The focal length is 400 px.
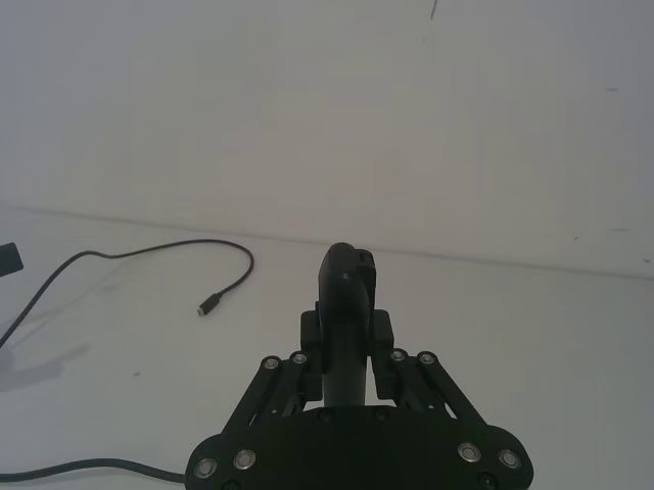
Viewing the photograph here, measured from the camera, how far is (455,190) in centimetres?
59.7

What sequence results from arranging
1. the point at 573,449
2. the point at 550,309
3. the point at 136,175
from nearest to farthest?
1. the point at 573,449
2. the point at 550,309
3. the point at 136,175

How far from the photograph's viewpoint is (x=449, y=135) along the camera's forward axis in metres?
0.559

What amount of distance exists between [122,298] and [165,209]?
241 mm

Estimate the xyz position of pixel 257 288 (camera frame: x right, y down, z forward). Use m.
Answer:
(-0.089, 0.054, 0.497)

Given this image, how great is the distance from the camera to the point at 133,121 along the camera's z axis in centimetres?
60.1

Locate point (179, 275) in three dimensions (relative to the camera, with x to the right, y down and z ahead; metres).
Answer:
(-0.193, 0.039, 0.516)

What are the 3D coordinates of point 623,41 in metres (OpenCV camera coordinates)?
(0.361, -0.250, 0.487)

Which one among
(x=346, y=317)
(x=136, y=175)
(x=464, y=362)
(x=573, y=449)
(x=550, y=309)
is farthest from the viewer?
(x=136, y=175)

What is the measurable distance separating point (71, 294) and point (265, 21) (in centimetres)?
41.2

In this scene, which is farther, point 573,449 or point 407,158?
point 407,158

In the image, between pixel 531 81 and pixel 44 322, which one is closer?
pixel 44 322

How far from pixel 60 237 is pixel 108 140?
0.164 m

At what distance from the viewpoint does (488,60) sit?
0.509m

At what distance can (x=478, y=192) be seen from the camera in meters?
0.595

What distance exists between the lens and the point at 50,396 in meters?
0.335

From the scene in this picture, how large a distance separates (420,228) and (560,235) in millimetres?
215

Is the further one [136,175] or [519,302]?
[136,175]

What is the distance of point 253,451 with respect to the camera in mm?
102

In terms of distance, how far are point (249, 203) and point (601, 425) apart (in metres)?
0.524

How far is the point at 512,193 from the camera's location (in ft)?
1.940

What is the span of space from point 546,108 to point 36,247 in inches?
28.66

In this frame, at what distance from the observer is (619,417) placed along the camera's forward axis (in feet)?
1.171
